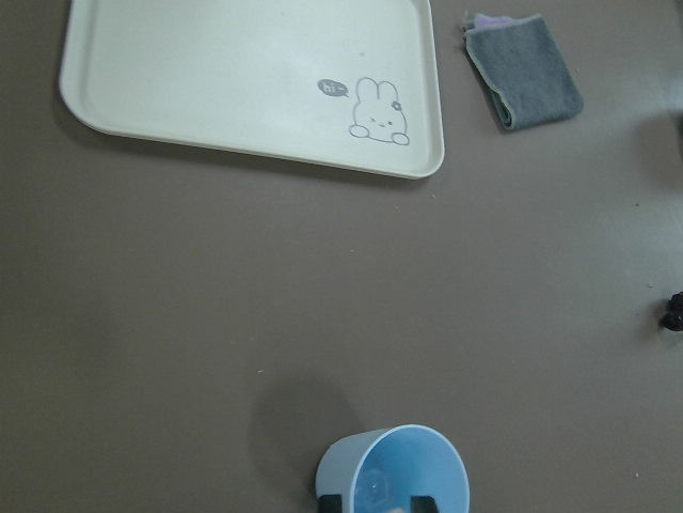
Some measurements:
Give me the depth of point x=61, y=188.

32.3 cm

Give me the depth of point x=200, y=366.

32.9 cm

Which object has the greater depth, point x=217, y=386 or point x=453, y=187?

point x=453, y=187

